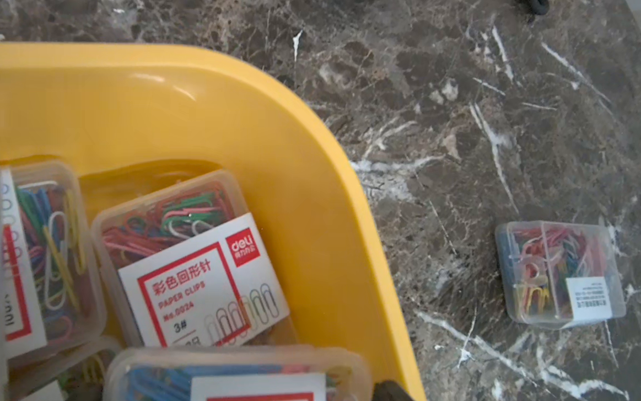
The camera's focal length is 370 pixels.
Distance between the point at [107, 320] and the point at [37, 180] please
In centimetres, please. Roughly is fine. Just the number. 5
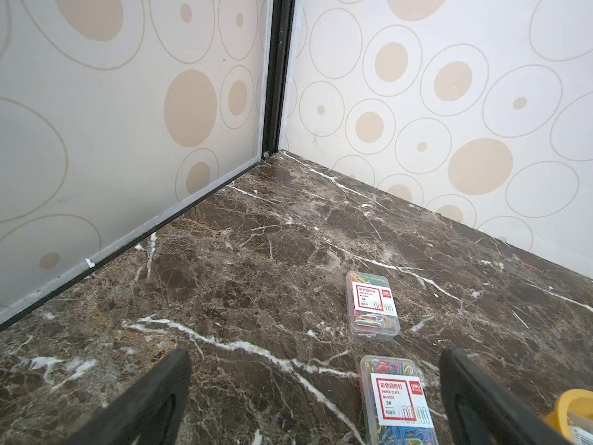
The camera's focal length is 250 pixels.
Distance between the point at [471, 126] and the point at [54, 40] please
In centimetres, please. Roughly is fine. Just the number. 57
